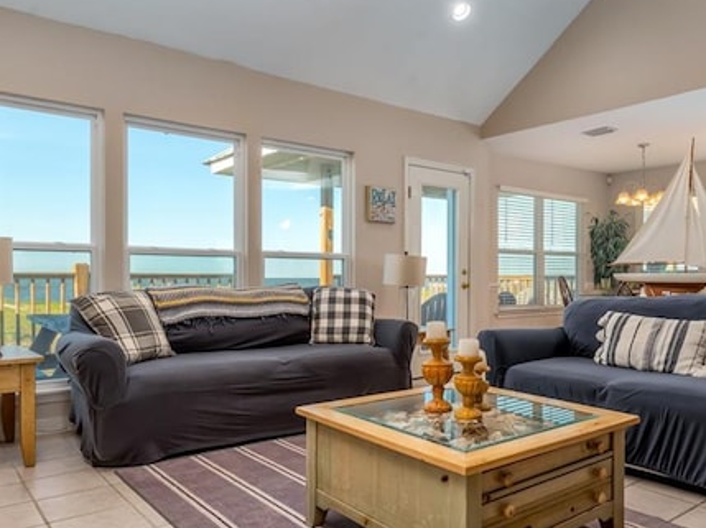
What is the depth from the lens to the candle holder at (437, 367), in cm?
209.8
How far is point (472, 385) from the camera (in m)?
2.00
